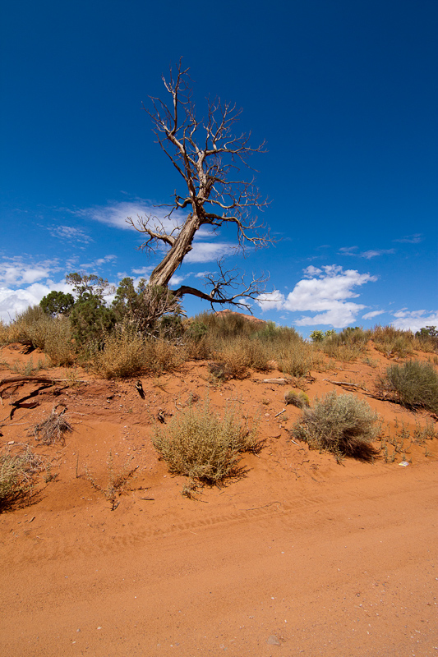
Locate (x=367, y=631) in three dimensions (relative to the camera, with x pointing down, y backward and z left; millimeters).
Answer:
(2155, -2199, -1055)

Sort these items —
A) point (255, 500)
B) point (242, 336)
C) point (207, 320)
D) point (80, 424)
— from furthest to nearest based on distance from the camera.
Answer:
point (207, 320) > point (242, 336) > point (80, 424) > point (255, 500)

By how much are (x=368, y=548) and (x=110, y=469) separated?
3266 millimetres

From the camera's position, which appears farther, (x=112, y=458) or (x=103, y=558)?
(x=112, y=458)

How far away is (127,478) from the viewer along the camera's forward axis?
4281 mm

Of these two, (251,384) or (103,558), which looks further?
(251,384)

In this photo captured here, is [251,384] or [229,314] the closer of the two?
[251,384]

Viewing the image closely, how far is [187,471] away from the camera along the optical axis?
4.44m

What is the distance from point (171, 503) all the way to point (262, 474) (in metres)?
1.56

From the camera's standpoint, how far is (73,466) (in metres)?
4.36

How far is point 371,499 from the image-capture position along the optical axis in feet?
14.3

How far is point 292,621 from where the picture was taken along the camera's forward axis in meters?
2.25

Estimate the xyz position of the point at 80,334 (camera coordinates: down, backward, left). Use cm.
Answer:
(16, -791, 355)

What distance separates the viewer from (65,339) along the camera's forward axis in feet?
24.7

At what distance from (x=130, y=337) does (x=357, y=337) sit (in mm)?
12069

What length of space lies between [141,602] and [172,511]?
133 centimetres

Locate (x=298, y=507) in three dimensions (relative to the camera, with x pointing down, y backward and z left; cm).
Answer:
(230, -398, -102)

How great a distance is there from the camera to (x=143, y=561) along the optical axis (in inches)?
113

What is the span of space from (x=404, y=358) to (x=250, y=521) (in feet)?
42.4

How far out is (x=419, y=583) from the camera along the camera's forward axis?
2750 millimetres

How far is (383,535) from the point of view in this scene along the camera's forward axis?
11.4 feet

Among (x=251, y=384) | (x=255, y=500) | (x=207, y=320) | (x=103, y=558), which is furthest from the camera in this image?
(x=207, y=320)

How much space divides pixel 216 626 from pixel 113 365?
199 inches
